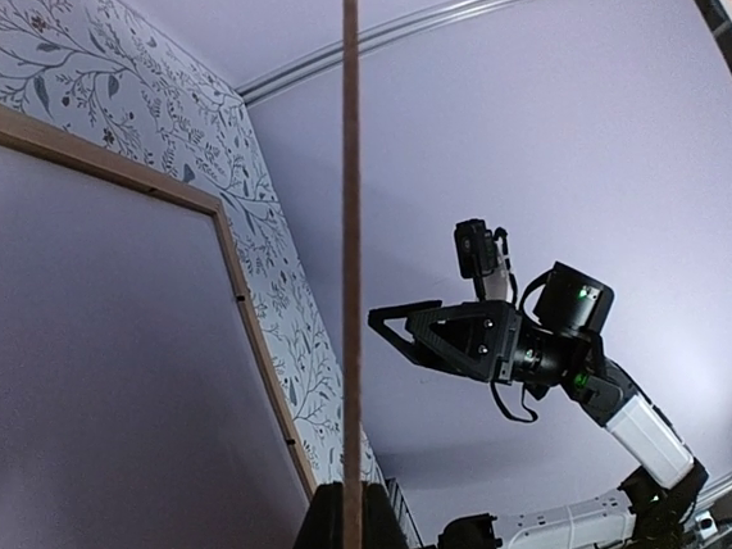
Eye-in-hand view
Question: Need the closer of the surface at (341, 543) and the surface at (5, 51) to the camera.
Answer: The surface at (341, 543)

Question: Work out how far the surface at (531, 330) is from the camera's viewpoint. Roughly is fine.
Answer: Approx. 40 centimetres

Question: distance the surface at (460, 141) and the surface at (576, 479)
Roughly is fine.
Answer: Approx. 63 centimetres

Question: Depth difference? the surface at (460, 141) vs. the surface at (159, 521). Roughly is fine.
Answer: Approx. 50 centimetres

Question: What's the distance to the surface at (519, 146) from the camera position? Roughly is fine.
Answer: Approx. 67 centimetres

Question: Estimate the real-world distance between the surface at (159, 521) and the surface at (519, 146). Roughly is fine.
Answer: Approx. 70 centimetres

Question: Please tell me the depth of the surface at (576, 479) as seen from the camera. Roughly is fine.
Answer: Approx. 68 centimetres

